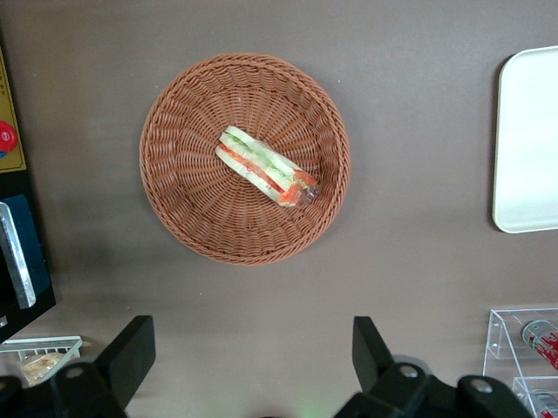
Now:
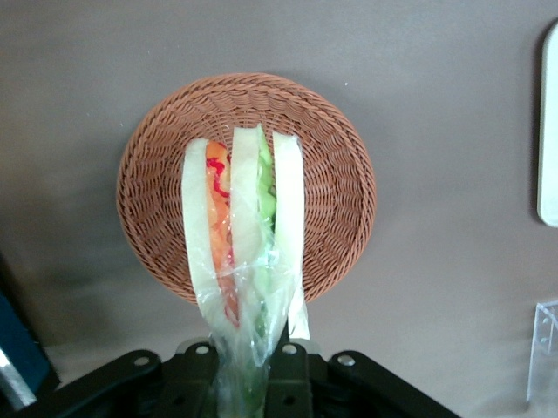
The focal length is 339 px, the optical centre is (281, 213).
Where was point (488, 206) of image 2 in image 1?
[450, 206]
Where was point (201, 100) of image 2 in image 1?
[222, 71]
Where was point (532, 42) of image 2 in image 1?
[491, 72]
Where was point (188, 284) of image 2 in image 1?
[183, 226]
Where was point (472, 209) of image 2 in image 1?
[436, 206]
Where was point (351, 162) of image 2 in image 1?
[333, 140]
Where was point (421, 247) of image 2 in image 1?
[389, 234]
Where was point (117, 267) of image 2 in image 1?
[126, 208]
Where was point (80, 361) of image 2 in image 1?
[75, 292]
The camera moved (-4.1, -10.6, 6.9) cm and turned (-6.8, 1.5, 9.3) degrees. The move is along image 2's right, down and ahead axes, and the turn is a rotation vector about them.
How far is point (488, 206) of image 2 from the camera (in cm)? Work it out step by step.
In image 1: (450, 206)
Lens distortion: small
With the camera's turn undone = (450, 206) rotated by (6.8, -1.5, -9.3) degrees = (435, 139)
Shift in y = 139 - 206 = -67 px
Pixels from centre = 139 - 213 = -74 px
Depth = (focal length * move down - pixels from centre * move ahead) / shift = (339 * (-10.6) - (-74) * 6.9) / (-67) = (-3593.4 - (-510.6)) / (-67) = -3082.8 / (-67) = 46.0 cm
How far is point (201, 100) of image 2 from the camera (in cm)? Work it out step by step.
In image 1: (222, 71)
Lens distortion: small
With the camera's turn undone = (222, 71) rotated by (6.8, -1.5, -9.3) degrees = (182, 33)
Shift in y = 33 - 100 = -67 px
Pixels from centre = 33 - 213 = -180 px
Depth = (focal length * move down - pixels from centre * move ahead) / shift = (339 * (-10.6) - (-180) * 6.9) / (-67) = (-3593.4 - (-1242)) / (-67) = -2351.4 / (-67) = 35.1 cm
